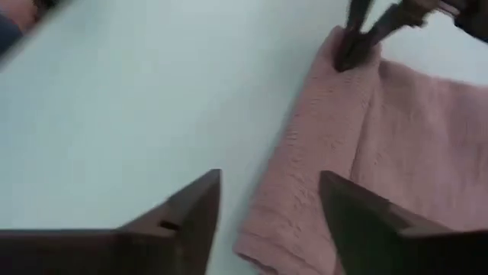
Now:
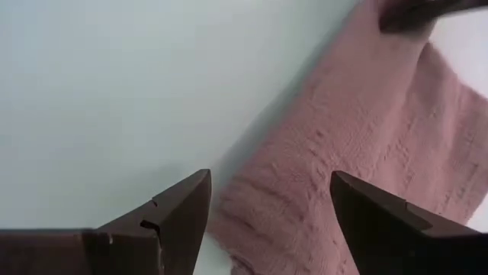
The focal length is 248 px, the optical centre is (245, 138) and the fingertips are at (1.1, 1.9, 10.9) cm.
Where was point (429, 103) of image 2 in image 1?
[407, 107]
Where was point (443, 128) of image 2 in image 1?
[430, 124]
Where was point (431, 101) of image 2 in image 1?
[409, 105]
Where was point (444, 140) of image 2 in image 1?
[436, 133]
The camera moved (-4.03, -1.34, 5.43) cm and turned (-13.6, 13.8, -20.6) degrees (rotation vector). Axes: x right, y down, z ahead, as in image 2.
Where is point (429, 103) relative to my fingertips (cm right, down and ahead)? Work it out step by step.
In image 1: (407, 107)
Lens distortion: small
Corrected for the turn = (407, 107) rotated by (13.6, -13.8, 20.6) degrees = (347, 98)
Parallax in x = 347 - 429 = -82 px
Pixels from centre = 347 - 245 = 102 px
Depth = (focal length × move right - pixels from centre × move ahead) / parallax = (248 × (-4.03) - 102 × 5.43) / (-82) = (-999.44 - 553.86) / (-82) = -1553.3 / (-82) = 18.9 cm
Right of the camera ≈ 14.3 cm
Down from the camera ≈ -2.7 cm
Offset = (right, down, depth) - fingertips = (14.3, -2.7, 18.9) - (1.1, 1.9, 10.9) = (13.2, -4.6, 8.0) cm
Would closing now pinch that exact spot? no
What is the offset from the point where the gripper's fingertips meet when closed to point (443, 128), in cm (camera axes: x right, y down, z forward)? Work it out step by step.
In image 1: (430, 124)
Lens distortion: small
Corrected for the turn = (430, 124) rotated by (13.6, -13.8, 20.6) degrees = (356, 119)
Parallax in x = 356 - 443 = -87 px
Pixels from centre = 356 - 245 = 111 px
Depth = (focal length × move right - pixels from centre × move ahead) / parallax = (248 × (-4.03) - 111 × 5.43) / (-87) = (-999.44 - 602.73) / (-87) = -1602.17 / (-87) = 18.4 cm
Right of the camera ≈ 14.9 cm
Down from the camera ≈ -0.7 cm
Offset = (right, down, depth) - fingertips = (14.9, -0.7, 18.4) - (1.1, 1.9, 10.9) = (13.8, -2.6, 7.5) cm
Would closing now pinch that exact spot? no
